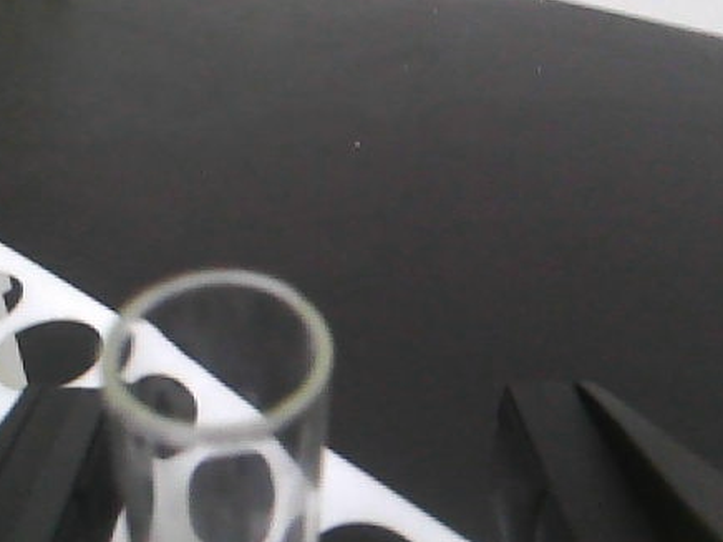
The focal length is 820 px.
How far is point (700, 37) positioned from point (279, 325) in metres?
0.590

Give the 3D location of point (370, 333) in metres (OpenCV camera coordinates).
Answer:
(0.004, 0.026, 0.342)

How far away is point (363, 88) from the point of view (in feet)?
1.697

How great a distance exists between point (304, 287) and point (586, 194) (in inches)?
6.67

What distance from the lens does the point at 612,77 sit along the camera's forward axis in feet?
1.821

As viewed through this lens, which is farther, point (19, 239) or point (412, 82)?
point (412, 82)

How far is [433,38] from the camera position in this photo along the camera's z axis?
586 millimetres

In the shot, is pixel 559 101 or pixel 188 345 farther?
pixel 559 101

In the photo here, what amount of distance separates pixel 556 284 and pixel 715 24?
32.5cm

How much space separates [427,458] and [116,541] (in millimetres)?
146

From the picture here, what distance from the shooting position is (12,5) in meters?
0.583

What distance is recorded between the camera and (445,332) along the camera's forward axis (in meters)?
0.347

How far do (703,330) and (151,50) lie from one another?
14.89 inches

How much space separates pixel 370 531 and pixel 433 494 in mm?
124

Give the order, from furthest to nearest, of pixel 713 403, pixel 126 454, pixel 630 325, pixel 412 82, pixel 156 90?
pixel 412 82 > pixel 156 90 > pixel 630 325 > pixel 713 403 > pixel 126 454

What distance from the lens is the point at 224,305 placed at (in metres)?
0.101

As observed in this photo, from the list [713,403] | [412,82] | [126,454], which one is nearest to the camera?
[126,454]

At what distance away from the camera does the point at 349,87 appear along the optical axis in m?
0.518

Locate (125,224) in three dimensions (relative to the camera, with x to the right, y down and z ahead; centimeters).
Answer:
(-11.2, -2.2, 38.6)

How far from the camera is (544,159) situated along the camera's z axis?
464 millimetres

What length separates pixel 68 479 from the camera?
3.52 inches

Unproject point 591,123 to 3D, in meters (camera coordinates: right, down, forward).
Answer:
(0.137, -0.089, 0.501)
